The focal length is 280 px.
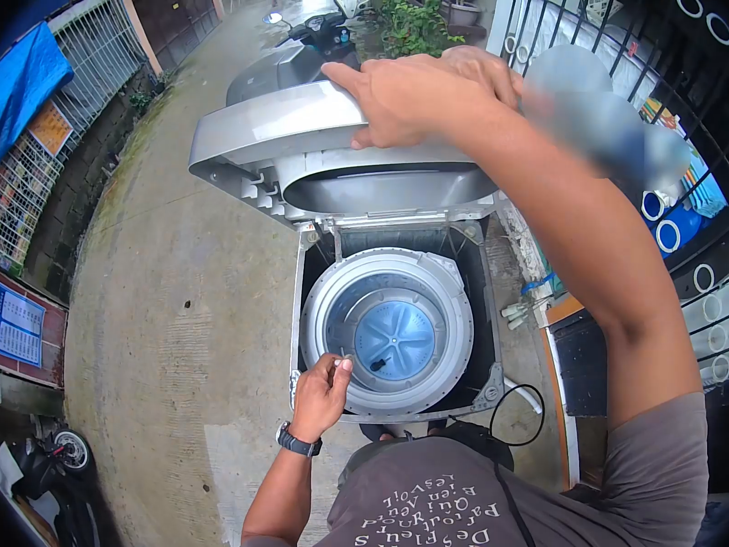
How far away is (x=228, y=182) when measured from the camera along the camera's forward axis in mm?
383

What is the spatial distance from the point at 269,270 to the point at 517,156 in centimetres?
164.0

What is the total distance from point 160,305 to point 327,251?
1.538 meters

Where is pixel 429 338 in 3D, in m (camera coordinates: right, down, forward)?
(0.267, 0.265, 1.115)

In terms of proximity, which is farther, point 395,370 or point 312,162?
point 395,370

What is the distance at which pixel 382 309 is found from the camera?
4.022 feet

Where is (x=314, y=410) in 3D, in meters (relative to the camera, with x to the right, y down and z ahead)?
(-0.071, 0.190, 0.355)

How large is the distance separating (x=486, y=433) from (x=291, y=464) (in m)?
0.387

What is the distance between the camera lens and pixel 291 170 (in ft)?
1.275

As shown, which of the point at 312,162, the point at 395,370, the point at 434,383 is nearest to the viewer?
the point at 312,162

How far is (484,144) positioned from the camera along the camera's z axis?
0.167 metres

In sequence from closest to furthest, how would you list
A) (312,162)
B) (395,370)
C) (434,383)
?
(312,162) → (434,383) → (395,370)

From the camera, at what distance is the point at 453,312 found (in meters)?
0.725

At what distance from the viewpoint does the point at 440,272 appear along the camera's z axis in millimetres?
759

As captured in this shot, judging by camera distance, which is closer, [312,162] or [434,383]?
[312,162]

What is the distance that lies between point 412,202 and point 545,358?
1246 mm

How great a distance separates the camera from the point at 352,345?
1.141 metres

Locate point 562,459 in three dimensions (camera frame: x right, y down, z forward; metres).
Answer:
(1.098, 1.041, 1.017)

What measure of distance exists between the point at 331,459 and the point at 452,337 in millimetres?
1007

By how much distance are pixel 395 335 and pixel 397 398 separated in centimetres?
47.1

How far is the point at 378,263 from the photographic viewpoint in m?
0.817

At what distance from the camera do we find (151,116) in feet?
8.323
